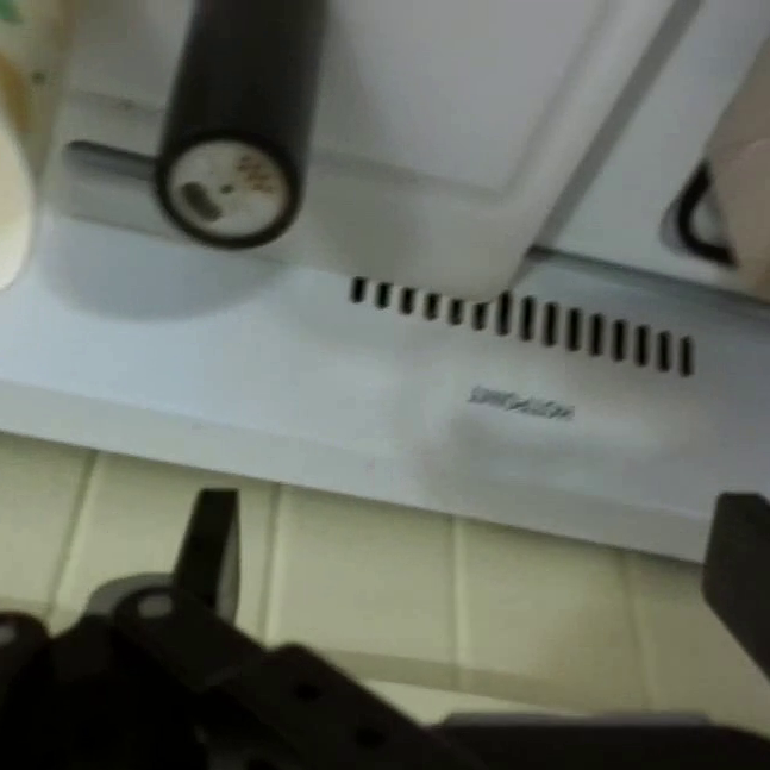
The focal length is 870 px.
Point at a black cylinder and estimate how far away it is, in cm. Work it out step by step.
Pixel: (232, 162)
Edges: (168, 109), (312, 129)
Size in the image = sqrt((312 - 168)^2 + (129 - 109)^2) = 145 px
Real size: about 3.6 cm
Depth = focal length * real size / size in the image = 870 * 3.6 / 145 = 21.6 cm
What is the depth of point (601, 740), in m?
0.093
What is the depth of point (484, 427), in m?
0.359
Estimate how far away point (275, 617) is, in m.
0.355
